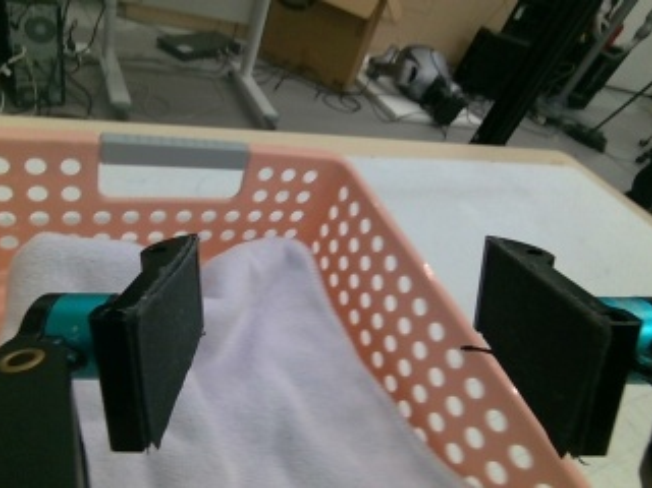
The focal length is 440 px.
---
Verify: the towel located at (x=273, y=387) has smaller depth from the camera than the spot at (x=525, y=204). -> Yes
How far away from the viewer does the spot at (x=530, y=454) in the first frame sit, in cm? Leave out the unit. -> 17.8
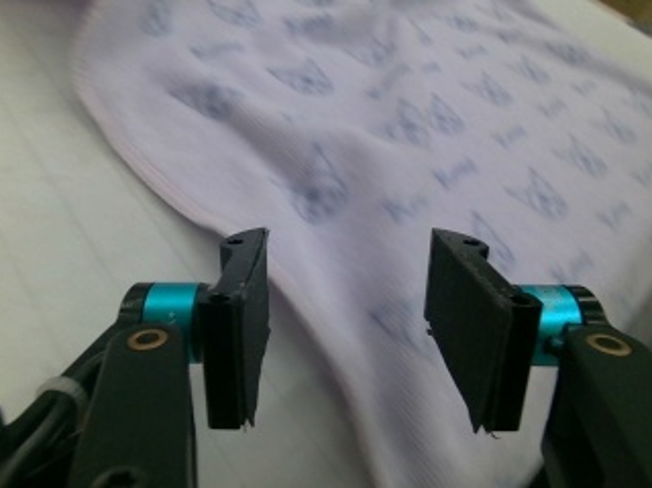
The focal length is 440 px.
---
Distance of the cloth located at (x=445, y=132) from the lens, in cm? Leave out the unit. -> 21.1
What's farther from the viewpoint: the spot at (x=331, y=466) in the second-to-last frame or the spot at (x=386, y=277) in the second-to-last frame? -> spot at (x=386, y=277) in the second-to-last frame
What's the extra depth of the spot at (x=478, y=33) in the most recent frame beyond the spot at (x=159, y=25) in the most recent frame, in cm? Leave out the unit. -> 10.7
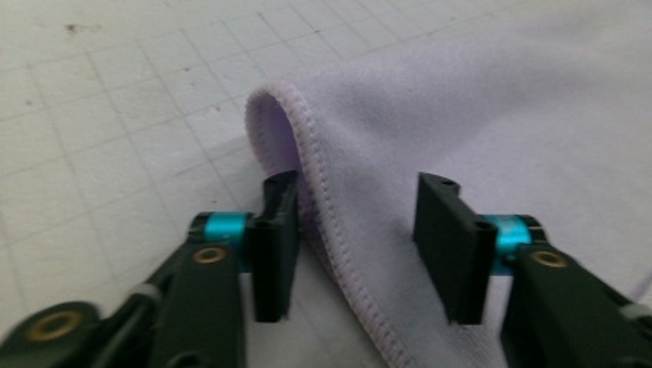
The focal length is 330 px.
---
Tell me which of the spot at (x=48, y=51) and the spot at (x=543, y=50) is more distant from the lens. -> spot at (x=543, y=50)
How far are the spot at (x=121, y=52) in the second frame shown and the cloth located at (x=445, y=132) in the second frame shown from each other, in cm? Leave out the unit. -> 14.7
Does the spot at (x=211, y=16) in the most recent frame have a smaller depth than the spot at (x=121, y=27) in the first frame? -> Yes
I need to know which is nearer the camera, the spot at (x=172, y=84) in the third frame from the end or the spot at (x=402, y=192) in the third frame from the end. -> spot at (x=402, y=192) in the third frame from the end
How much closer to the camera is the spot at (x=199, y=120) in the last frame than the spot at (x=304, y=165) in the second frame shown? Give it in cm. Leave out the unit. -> 3.9
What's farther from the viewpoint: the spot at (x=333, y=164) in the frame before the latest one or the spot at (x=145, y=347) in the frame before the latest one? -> spot at (x=333, y=164) in the frame before the latest one
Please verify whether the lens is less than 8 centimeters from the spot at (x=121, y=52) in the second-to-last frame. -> No
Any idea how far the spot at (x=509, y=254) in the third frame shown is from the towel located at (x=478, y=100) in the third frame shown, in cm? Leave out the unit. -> 9.0
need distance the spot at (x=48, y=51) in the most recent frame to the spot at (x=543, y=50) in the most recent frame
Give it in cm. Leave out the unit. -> 23.5
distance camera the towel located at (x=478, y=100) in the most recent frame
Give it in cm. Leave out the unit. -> 14.4
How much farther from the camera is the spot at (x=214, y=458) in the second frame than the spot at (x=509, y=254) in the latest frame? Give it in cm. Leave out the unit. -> 2.8
